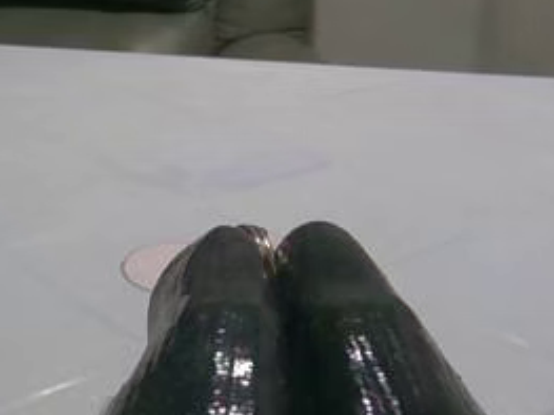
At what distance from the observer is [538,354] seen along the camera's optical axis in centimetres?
34.2

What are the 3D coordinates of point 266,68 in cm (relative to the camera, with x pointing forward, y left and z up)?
(85.6, 1.2, 13.8)

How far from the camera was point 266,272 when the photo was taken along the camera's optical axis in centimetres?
8.5

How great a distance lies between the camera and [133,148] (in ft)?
1.738

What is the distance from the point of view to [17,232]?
1.340 ft

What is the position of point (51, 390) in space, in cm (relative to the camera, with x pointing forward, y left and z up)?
(29.9, 8.0, -6.5)

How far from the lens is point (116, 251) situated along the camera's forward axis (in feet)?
1.306

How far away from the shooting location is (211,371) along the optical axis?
0.066 m

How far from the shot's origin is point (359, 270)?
3.28 inches

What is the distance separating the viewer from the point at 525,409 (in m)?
0.309

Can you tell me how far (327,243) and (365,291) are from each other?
14 mm

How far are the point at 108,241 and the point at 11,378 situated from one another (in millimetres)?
114

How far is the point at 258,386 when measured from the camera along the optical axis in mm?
67

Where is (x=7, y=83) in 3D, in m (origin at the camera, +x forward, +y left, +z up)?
(0.772, 0.248, 0.115)
